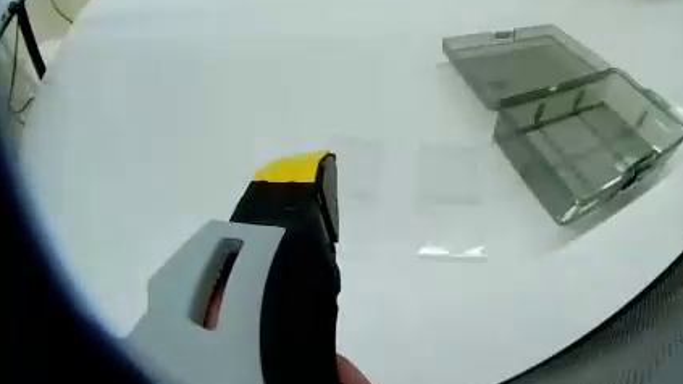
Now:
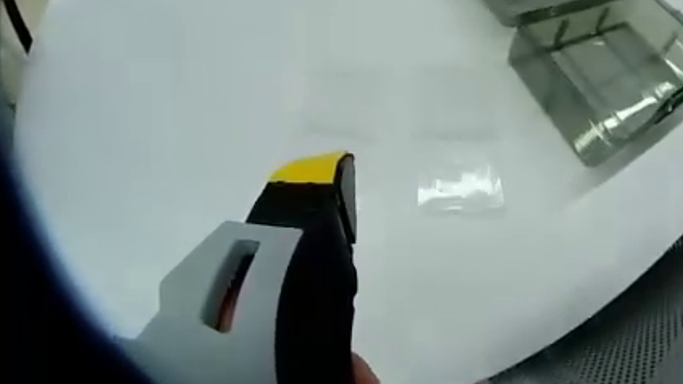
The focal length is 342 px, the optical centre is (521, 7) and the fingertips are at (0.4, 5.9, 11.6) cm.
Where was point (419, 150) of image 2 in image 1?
[410, 213]
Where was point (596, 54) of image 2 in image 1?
[573, 131]
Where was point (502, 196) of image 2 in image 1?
[485, 251]
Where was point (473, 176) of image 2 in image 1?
[459, 235]
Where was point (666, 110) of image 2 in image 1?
[630, 177]
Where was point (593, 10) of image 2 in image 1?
[570, 93]
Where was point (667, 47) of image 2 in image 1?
[640, 122]
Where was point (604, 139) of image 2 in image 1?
[577, 203]
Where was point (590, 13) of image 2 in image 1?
[567, 96]
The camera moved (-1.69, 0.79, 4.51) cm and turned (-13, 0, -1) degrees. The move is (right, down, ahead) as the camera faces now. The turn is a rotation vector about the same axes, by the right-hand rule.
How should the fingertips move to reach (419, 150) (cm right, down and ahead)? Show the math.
Same point in image 1: (410, 213)
Lens distortion: too large to triangulate
Estimated depth ~ 19.3 cm
Right of the camera ~ -6.4 cm
Down from the camera ~ 9.0 cm
From the fingertips = (right, down, depth) - fingertips = (-6.4, 9.0, 19.3) - (0.4, 5.9, 11.6) = (-6.8, 3.1, 7.7) cm
Would closing now pinch that exact spot? no
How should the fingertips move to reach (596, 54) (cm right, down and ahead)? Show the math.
Same point in image 1: (573, 131)
Lens distortion: small
Without the rotation = (573, 131) rotated by (13, 0, 1) degrees = (569, 49)
Shift in x = 569 - 596 = -27 px
Pixels from centre = 569 - 521 = 48 px
Depth = (focal length * move right - pixels from centre * move ahead) / shift = (342 * (-1.69) - 48 * 4.51) / (-27) = (-577.98 - 216.48) / (-27) = -794.46 / (-27) = 29.4 cm
Right of the camera ~ 6.6 cm
Down from the camera ~ 4.1 cm
From the fingertips = (right, down, depth) - fingertips = (6.6, 4.1, 29.4) - (0.4, 5.9, 11.6) = (6.2, -1.8, 17.8) cm
Would closing now pinch that exact spot? no
